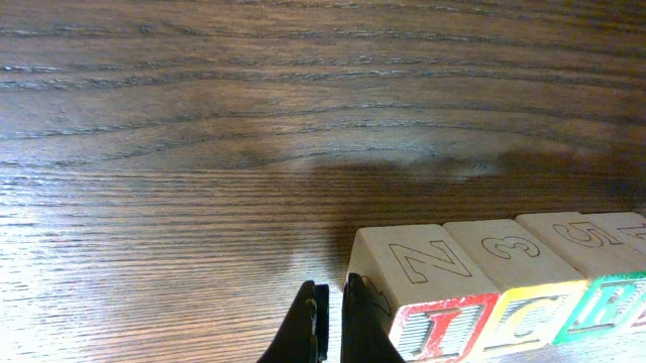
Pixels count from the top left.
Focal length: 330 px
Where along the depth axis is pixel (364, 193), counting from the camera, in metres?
roughly 0.096 metres

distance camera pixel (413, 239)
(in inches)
roughly 3.9 inches

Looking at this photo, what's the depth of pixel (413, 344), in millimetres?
roughly 86 millimetres

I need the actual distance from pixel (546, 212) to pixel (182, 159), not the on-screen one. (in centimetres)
roughly 12.5 centimetres

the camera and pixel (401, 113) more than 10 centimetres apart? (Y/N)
N

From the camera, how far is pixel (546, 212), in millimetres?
roughly 120 millimetres

